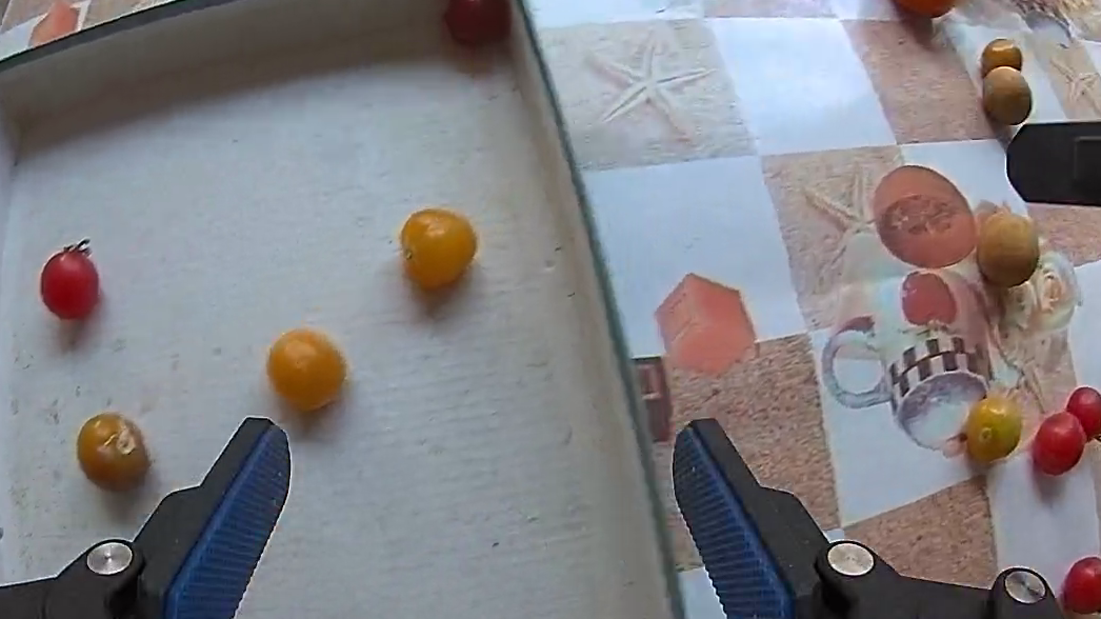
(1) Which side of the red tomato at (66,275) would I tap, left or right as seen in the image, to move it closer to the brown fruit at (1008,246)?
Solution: left
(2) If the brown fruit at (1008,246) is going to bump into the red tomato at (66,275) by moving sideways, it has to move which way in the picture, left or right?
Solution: left
